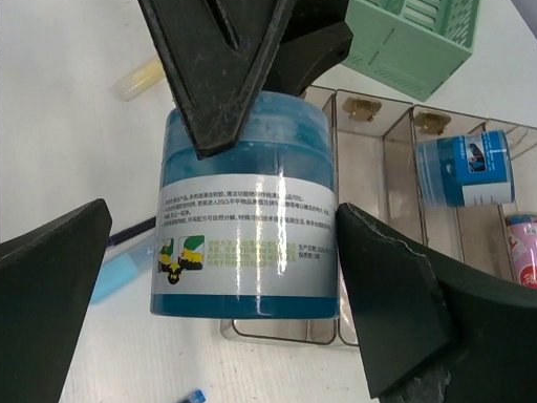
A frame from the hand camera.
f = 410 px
How far is the small patterned can at x=533, y=244 beyond where the jaws currently end, along the gripper axis? Around 0.105 metres
Please find the distance between the blue pen at x=125, y=268 and the gripper's fingertips. Around 0.214 metres
Measure how far the blue jar at x=245, y=238 is from the gripper's fingertips. Around 0.034 metres
